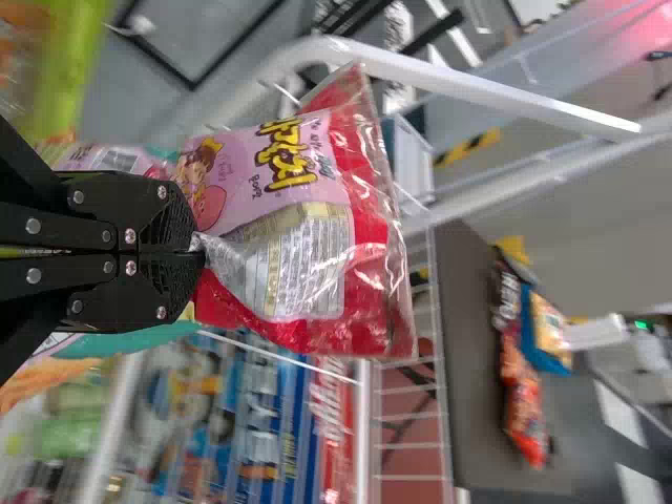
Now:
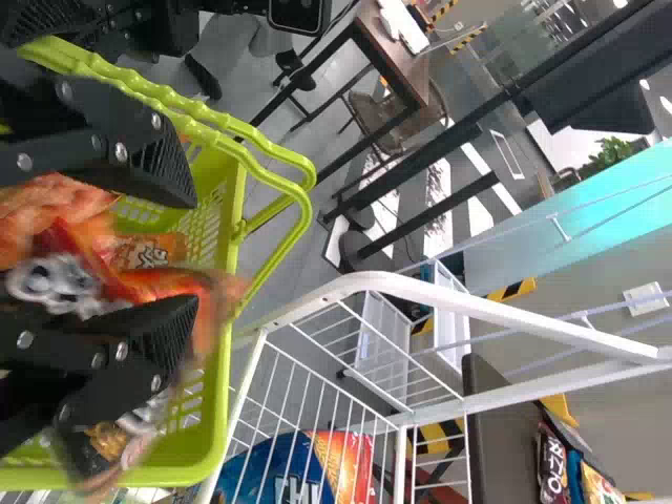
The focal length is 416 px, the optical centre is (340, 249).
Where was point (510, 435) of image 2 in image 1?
[469, 272]
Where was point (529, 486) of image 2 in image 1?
[484, 313]
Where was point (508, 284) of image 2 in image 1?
[470, 135]
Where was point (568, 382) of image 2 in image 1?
[540, 174]
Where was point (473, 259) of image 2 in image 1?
[434, 113]
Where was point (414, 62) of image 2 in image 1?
out of view
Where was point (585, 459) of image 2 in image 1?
[533, 289]
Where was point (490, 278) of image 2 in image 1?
[452, 131]
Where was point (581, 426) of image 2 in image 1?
[532, 264]
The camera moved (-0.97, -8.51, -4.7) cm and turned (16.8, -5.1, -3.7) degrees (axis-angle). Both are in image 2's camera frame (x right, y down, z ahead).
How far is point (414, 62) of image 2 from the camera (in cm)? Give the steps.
In image 1: out of view, so can't triangulate
Depth: about 144.3 cm
